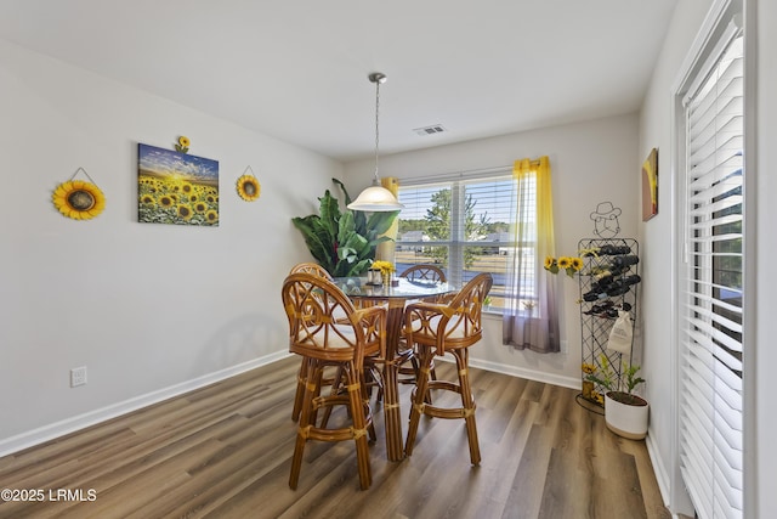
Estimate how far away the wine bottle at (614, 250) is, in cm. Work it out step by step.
Edges: (598, 250), (631, 249)
Physical span ~ 24.7 cm
Apparent span = sqrt((631 - 598)**2 + (250 - 249)**2) = 33 px
Focal length ~ 340 px
Distance from the camera = focal length * physical span / apparent span = 340 * 24.7 / 33 = 254.5 cm
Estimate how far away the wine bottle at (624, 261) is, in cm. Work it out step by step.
Edges: (611, 261), (639, 260)
Physical span ~ 20.6 cm
Apparent span = sqrt((639 - 611)**2 + (261 - 260)**2) = 28 px
Distance from the camera = focal length * physical span / apparent span = 340 * 20.6 / 28 = 250.1 cm
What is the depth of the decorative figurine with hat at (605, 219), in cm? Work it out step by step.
Edges: (605, 201), (605, 238)
Physical span ~ 33.2 cm
Apparent span = 238 - 201 = 37 px
Distance from the camera = focal length * physical span / apparent span = 340 * 33.2 / 37 = 305.1 cm
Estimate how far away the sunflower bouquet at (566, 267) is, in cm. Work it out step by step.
Edges: (544, 262), (582, 268)
Physical span ~ 32.1 cm
Apparent span = sqrt((582 - 544)**2 + (268 - 262)**2) = 38 px
Distance from the camera = focal length * physical span / apparent span = 340 * 32.1 / 38 = 287.2 cm
